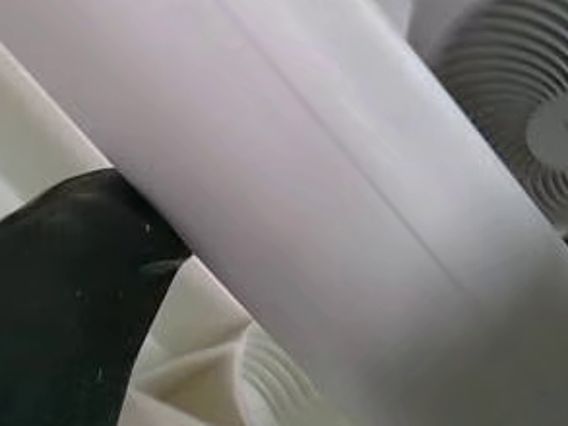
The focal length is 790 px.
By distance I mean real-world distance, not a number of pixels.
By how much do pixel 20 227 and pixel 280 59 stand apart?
1.15 inches

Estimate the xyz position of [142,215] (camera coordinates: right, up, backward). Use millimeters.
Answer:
(-15, 0, -84)

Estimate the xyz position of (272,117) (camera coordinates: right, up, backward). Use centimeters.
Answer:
(-0.1, 1.0, -7.9)

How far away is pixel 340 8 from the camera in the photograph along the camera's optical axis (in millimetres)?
78

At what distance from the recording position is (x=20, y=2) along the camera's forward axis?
0.257 feet

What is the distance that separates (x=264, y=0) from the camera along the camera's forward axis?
0.076 metres

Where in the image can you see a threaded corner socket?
(291, 413)

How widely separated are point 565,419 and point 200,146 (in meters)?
0.049

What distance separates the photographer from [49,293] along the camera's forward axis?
0.232 ft

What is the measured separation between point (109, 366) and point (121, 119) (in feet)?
0.081

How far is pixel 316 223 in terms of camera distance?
0.082 metres

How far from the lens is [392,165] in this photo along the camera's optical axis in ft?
0.261

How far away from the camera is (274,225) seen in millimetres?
83

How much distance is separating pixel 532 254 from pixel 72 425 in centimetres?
4.8

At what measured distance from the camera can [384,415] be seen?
3.54 inches
